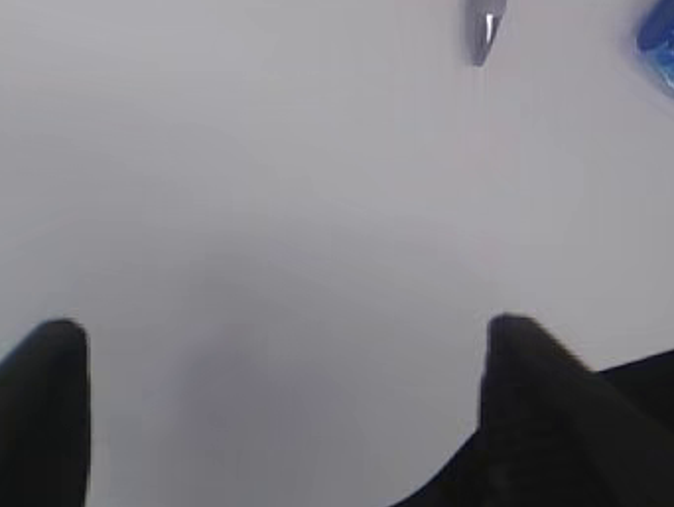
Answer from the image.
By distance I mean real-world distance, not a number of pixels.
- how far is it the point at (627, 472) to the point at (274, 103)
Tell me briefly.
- About 8.9 in.
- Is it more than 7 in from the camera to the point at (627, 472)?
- no
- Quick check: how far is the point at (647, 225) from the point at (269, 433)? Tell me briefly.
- Around 5.7 in, point to point.
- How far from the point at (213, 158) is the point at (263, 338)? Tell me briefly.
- roughly 2.4 in
